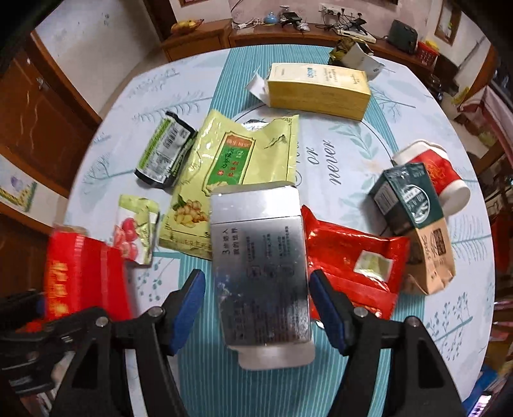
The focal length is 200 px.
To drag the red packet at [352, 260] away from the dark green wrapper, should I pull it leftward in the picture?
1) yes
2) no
2
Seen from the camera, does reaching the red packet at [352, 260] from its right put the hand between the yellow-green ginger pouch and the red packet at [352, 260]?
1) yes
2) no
2
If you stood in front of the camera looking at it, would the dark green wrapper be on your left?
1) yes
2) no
2
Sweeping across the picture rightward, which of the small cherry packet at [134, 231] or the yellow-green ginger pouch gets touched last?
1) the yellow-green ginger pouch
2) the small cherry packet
1
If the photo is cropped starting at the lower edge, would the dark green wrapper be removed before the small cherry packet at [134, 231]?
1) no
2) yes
1
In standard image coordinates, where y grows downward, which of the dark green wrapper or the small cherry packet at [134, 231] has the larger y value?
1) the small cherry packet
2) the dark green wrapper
1
